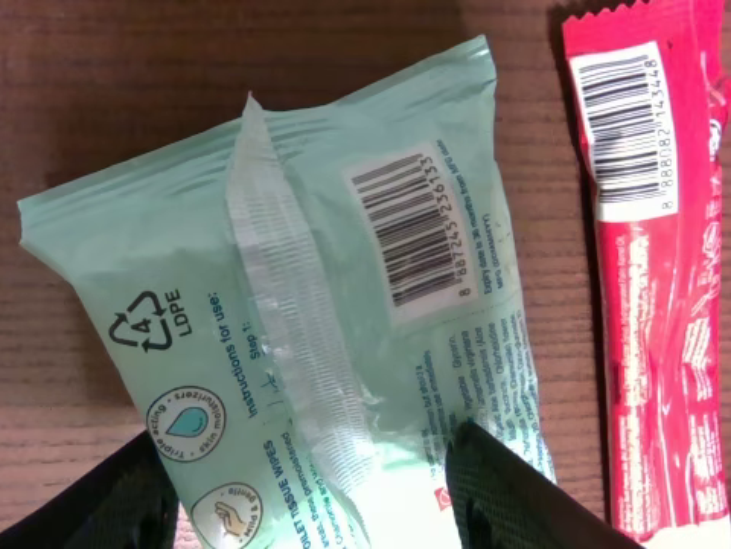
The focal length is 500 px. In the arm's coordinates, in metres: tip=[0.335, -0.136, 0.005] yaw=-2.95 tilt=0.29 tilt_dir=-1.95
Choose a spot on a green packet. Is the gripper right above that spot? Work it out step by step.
Green packet: at (285, 260)
Spot straight below the gripper: (306, 449)
Offset right in the image ≈ -0.004 m
Offset up in the image ≈ 0.037 m
Image right, in the arm's axes = (cos(yaw), sin(yaw)) = (cos(-2.95), sin(-2.95)) = (-0.982, -0.190)
Image up, in the arm's axes = (-sin(yaw), cos(yaw)) = (0.190, -0.982)
Move = offset right * image right + offset up * image up = -0.004 * (-0.982, -0.190) + 0.037 * (0.190, -0.982) = (0.011, -0.036) m
Goal = tip + move = (0.335, -0.136) + (0.011, -0.036) = (0.346, -0.172) m
Length of the move = sqrt(0.011^2 + (-0.036)^2) = 0.038 m
Lined up (within 0.02 m)? 0.038 >= 0.02, so no
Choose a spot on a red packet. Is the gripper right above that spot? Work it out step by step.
Red packet: at (654, 90)
Spot straight below the gripper: (306, 449)
Offset right in the image ≈ 0.066 m
Offset up in the image ≈ 0.069 m
Image right, in the arm's axes = (cos(yaw), sin(yaw)) = (cos(-2.95), sin(-2.95)) = (-0.982, -0.190)
Image up, in the arm's axes = (-sin(yaw), cos(yaw)) = (0.190, -0.982)
Move = offset right * image right + offset up * image up = 0.066 * (-0.982, -0.190) + 0.069 * (0.190, -0.982) = (-0.052, -0.080) m
Goal = tip + move = (0.335, -0.136) + (-0.052, -0.080) = (0.283, -0.216) m
Length of the move = sqrt((-0.052)^2 + (-0.080)^2) = 0.095 m
Lined up (within 0.02 m)? 0.095 >= 0.02, so no
